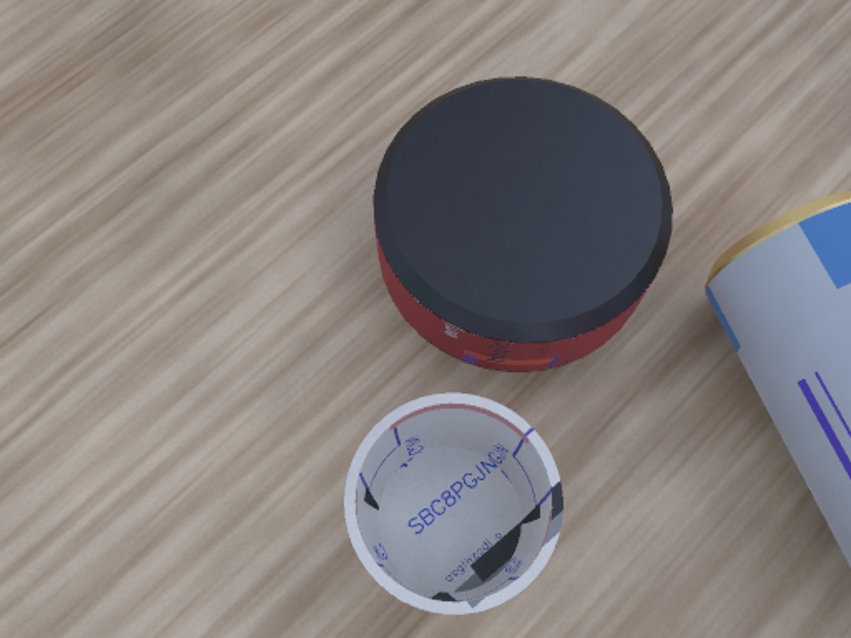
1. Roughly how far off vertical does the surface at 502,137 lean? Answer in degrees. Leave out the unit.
90
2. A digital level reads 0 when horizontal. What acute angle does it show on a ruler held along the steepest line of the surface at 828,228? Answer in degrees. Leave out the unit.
10
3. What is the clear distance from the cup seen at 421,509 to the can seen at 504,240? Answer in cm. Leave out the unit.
1.9
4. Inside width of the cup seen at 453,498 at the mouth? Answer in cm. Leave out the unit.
4.7
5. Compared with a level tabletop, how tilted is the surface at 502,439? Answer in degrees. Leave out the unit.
84
